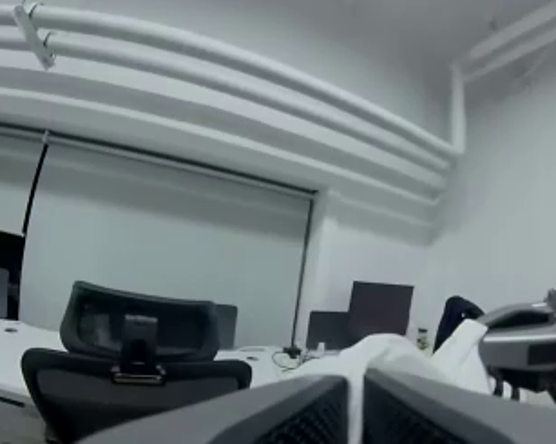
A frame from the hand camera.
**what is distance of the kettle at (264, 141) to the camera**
Kettle not found.

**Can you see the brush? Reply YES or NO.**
NO.

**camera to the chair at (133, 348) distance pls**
0.45m.

